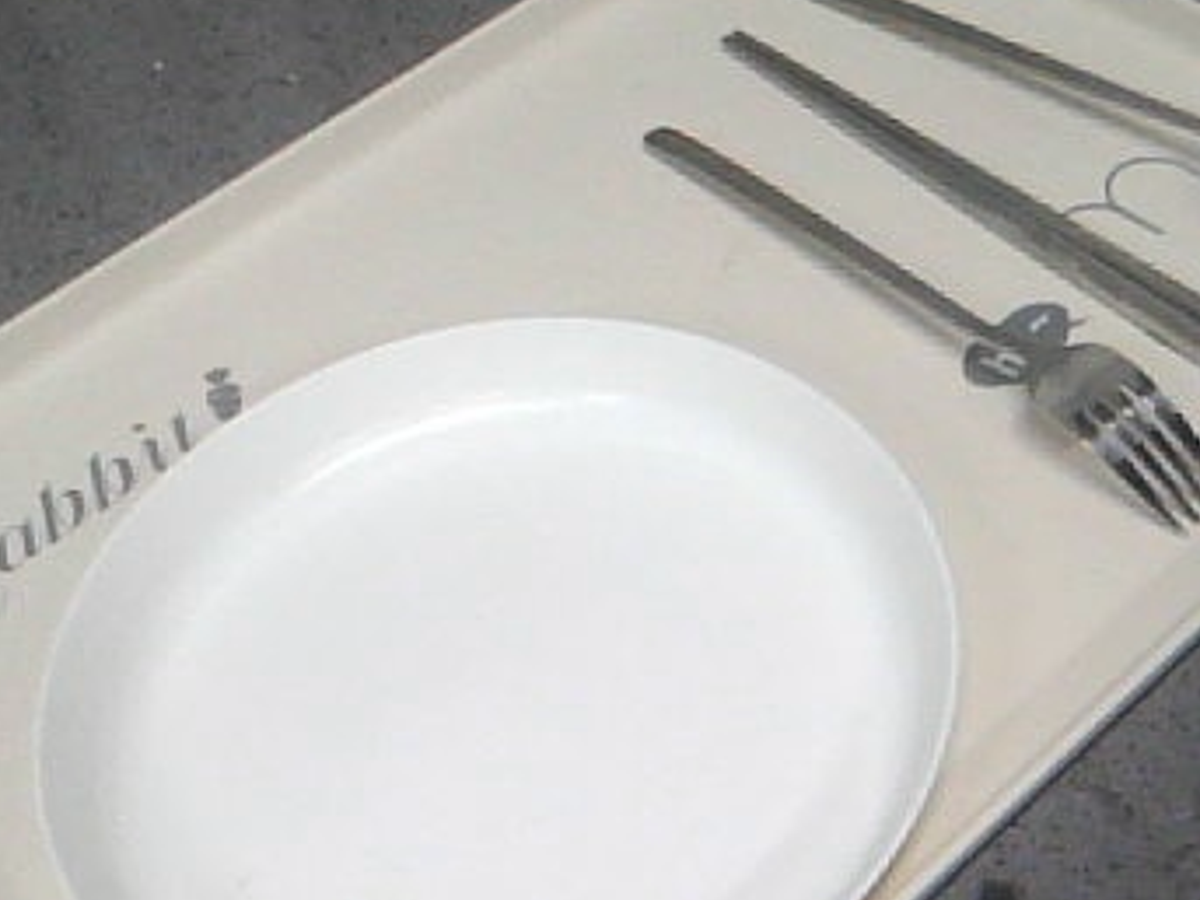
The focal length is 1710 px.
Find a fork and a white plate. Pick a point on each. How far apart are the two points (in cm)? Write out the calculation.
Fork: at (1093, 390), depth ~ 37.2 cm
White plate: at (526, 646), depth ~ 36.5 cm
Gap in the image plane ~ 13.4 cm
Depth gap = 37.2 - 36.5 = 0.7 cm
Total distance = sqrt(gap in the image plane**2 + depth gap**2) = sqrt(13.4**2 + 0.7**2) = 13.4 cm
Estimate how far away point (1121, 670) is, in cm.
34.7
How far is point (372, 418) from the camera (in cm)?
39.7
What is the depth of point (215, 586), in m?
0.379
